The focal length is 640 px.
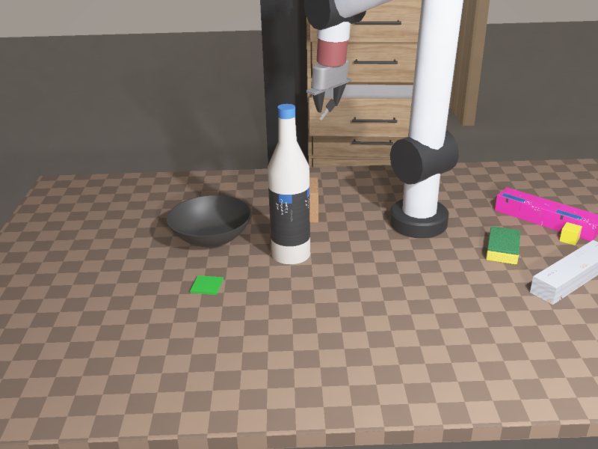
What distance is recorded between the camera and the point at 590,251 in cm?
117.9

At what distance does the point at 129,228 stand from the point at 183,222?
0.398 ft

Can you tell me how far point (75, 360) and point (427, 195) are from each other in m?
0.715

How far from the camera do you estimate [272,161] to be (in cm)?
114.9

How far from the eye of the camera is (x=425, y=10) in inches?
43.50

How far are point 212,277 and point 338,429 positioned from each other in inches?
16.50

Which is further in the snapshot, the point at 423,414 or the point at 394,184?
the point at 394,184

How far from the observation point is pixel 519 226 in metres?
1.333

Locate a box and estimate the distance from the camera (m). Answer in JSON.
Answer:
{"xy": [546, 212], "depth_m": 1.314}

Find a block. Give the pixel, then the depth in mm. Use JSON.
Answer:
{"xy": [570, 233], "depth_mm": 1260}

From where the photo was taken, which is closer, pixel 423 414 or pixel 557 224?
pixel 423 414

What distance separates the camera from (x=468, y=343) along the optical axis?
1.024 m

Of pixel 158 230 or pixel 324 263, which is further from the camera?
pixel 158 230

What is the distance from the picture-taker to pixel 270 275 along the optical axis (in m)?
1.197

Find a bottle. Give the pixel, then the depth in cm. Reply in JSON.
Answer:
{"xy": [288, 194], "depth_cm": 115.3}

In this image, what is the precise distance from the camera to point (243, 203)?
1.339 metres

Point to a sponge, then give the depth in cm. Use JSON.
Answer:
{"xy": [504, 245], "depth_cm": 122.1}

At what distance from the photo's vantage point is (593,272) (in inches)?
45.55

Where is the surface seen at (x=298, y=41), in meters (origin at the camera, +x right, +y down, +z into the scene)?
(-0.002, -0.799, 2.810)

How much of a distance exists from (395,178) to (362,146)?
1202mm

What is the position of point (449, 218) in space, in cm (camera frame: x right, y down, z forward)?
(32.1, -1.4, 136.9)
